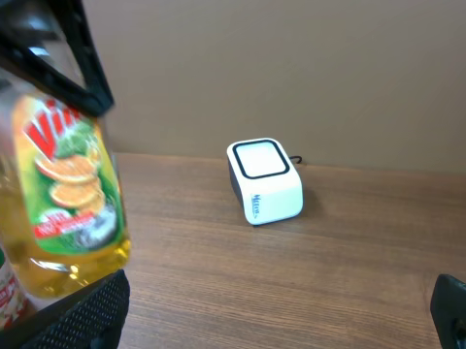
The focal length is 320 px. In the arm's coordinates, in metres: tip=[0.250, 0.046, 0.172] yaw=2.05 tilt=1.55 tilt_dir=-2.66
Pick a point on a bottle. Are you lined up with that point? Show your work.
Bottle: at (45, 154)
Where the gripper would land if it went straight down: below the image
Gap right in the image ≈ -0.118 m
Gap up in the image ≈ 0.074 m
Image right, in the arm's axes = (cos(yaw), sin(yaw)) = (cos(2.05), sin(2.05)) = (-0.461, 0.887)
Image up, in the arm's axes = (-sin(yaw), cos(yaw)) = (-0.887, -0.461)
Move = gap right × image right + gap up × image up = -0.118 × (-0.461, 0.887) + 0.074 × (-0.887, -0.461) = (-0.011, -0.139) m
Goal = tip + move = (0.250, 0.046) + (-0.011, -0.139) = (0.239, -0.093) m
Length of the move = √((-0.011)² + (-0.139)²) = 0.139 m
Lined up (within 0.02 m)? 0.139 ≥ 0.02, so no
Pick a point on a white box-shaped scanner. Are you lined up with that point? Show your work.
White box-shaped scanner: at (265, 178)
Where the gripper would land if it went straight down: below the image
Gap right in the image ≈ -0.024 m
Gap up in the image ≈ 0.328 m
Image right, in the arm's axes = (cos(yaw), sin(yaw)) = (cos(2.05), sin(2.05)) = (-0.461, 0.887)
Image up, in the arm's axes = (-sin(yaw), cos(yaw)) = (-0.887, -0.461)
Move = gap right × image right + gap up × image up = -0.024 × (-0.461, 0.887) + 0.328 × (-0.887, -0.461) = (-0.280, -0.172) m
Goal = tip + move = (0.250, 0.046) + (-0.280, -0.172) = (-0.030, -0.126) m
Length of the move = √((-0.280)² + (-0.172)²) = 0.329 m
Lined up (within 0.02 m)? 0.329 ≥ 0.02, so no
